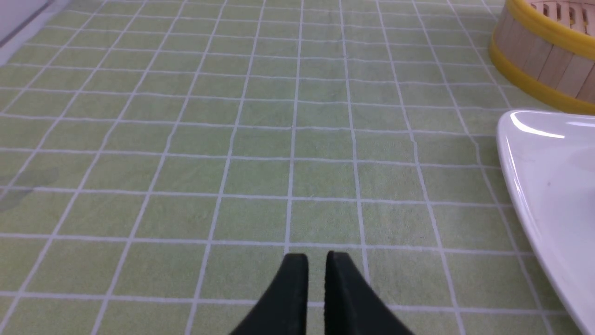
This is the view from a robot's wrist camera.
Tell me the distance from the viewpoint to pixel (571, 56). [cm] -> 36.5
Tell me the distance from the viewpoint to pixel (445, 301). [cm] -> 24.6
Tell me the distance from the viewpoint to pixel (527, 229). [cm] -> 26.7
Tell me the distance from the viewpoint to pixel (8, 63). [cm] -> 42.2
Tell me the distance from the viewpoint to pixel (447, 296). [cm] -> 24.8
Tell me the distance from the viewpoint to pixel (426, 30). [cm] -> 50.8
